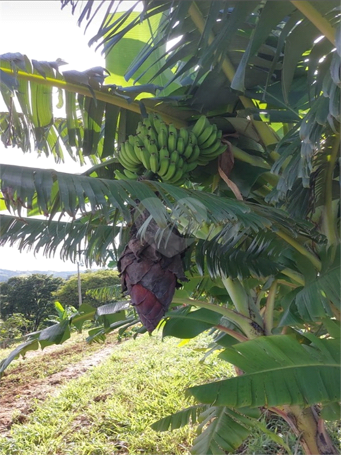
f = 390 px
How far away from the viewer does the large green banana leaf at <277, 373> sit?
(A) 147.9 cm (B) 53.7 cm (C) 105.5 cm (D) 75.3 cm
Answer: A
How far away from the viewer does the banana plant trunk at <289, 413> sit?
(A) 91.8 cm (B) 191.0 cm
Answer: B
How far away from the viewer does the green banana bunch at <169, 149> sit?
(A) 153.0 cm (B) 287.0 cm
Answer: A
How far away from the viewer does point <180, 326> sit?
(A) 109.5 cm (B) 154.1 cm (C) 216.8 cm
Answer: C
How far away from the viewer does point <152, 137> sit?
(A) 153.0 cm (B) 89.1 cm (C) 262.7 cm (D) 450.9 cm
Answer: A
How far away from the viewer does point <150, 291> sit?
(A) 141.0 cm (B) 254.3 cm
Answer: A
